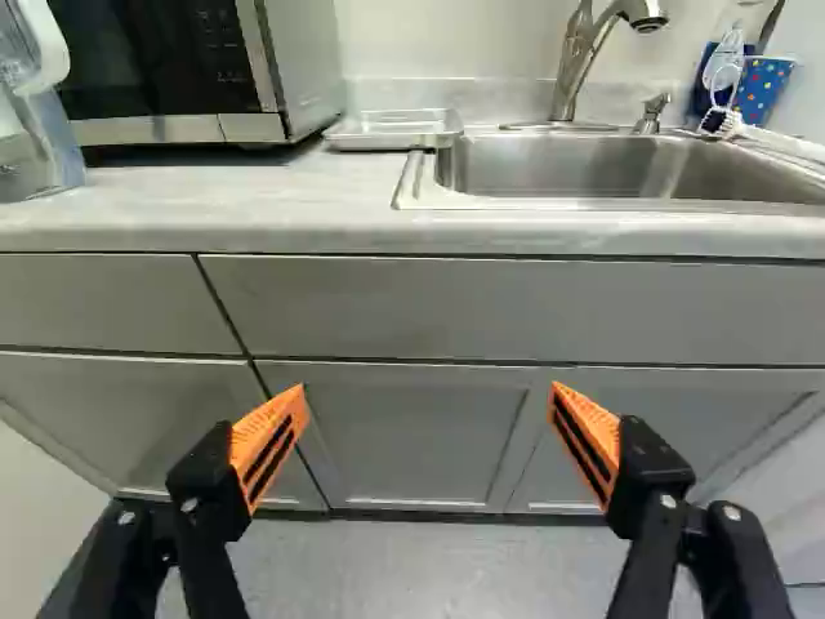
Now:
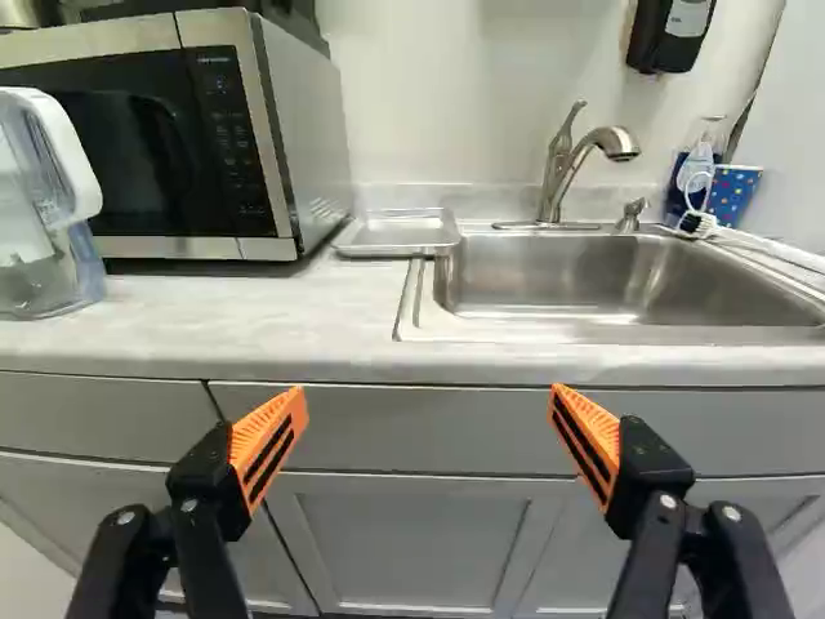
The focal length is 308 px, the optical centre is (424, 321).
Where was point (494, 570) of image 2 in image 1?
[489, 460]
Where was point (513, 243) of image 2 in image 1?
[522, 143]
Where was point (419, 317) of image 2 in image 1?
[419, 192]
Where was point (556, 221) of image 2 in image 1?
[570, 119]
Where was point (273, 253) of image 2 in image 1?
[258, 132]
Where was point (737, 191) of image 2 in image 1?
[767, 85]
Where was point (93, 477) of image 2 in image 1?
[97, 369]
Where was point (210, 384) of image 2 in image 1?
[201, 258]
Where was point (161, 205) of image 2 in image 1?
[133, 79]
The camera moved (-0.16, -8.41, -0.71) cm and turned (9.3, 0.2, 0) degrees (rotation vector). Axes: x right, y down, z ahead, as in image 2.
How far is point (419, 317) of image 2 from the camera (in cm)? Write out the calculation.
Match in image 1: (419, 192)
Lens distortion: small
Without the rotation = (419, 192) rotated by (-9.3, -0.2, 0) degrees = (418, 247)
Parallax in y = 247 − 317 = -70 px
Pixels from centre = 247 − 321 = -74 px
Depth = (focal length × move down − pixels from centre × move ahead) ÷ parallax = (308 × (-8.41) − (-74) × (-0.71)) ÷ (-70) = (-2590.28 − 52.54) ÷ (-70) = -2642.82 ÷ (-70) = 37.8 cm
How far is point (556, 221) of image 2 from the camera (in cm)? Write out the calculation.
Match in image 1: (570, 119)
Lens distortion: small
Without the rotation = (570, 119) rotated by (-9.3, -0.2, 0) degrees = (556, 184)
Parallax in y = 184 − 221 = -37 px
Pixels from centre = 184 − 321 = -137 px
Depth = (focal length × move down − pixels from centre × move ahead) ÷ parallax = (308 × (-8.41) − (-137) × (-0.71)) ÷ (-37) = (-2590.28 − 97.27) ÷ (-37) = -2687.55 ÷ (-37) = 72.6 cm
